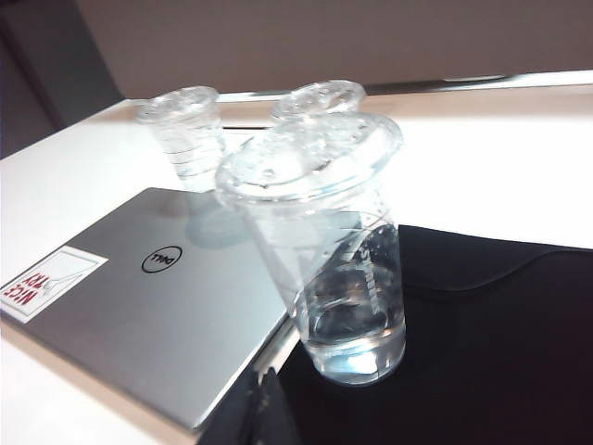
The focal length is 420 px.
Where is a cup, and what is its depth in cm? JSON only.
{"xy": [301, 181], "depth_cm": 18.2}
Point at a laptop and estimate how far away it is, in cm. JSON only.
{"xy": [159, 298], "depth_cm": 35.9}
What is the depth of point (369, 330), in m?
0.238
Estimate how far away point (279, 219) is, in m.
0.186
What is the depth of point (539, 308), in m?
0.276
